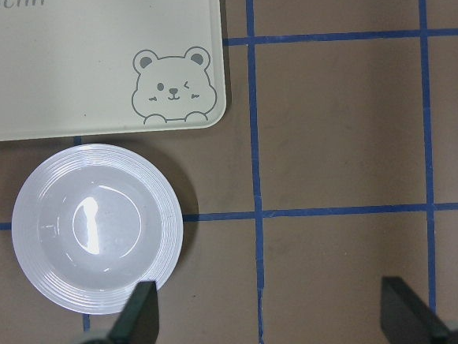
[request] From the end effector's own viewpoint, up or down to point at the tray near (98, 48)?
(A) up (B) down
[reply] (A)
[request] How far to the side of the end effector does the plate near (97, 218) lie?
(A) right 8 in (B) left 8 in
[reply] (B)
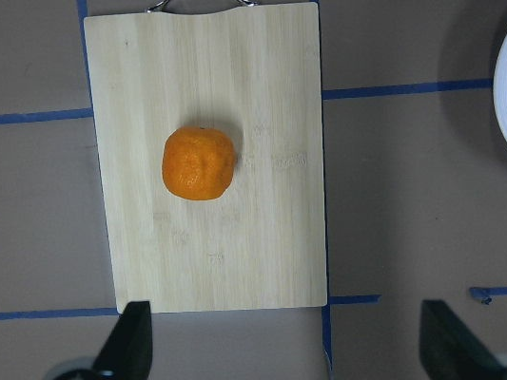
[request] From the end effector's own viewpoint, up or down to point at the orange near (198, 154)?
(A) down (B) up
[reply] (B)
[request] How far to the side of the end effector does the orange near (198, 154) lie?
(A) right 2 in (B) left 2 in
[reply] (B)
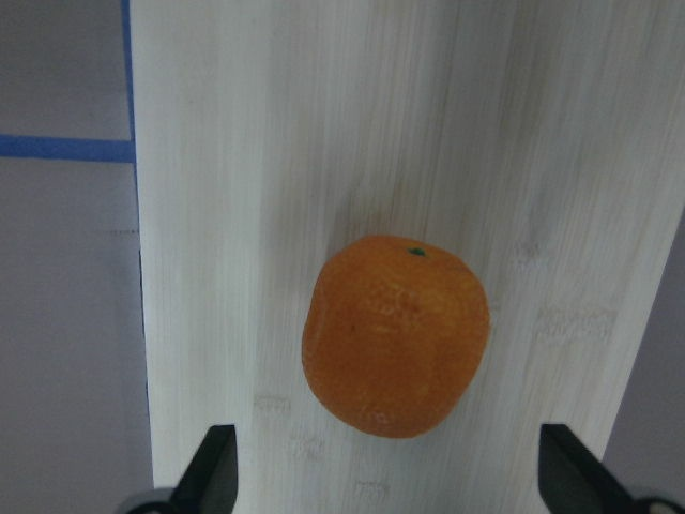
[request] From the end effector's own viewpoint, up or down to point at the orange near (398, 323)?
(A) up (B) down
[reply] (A)
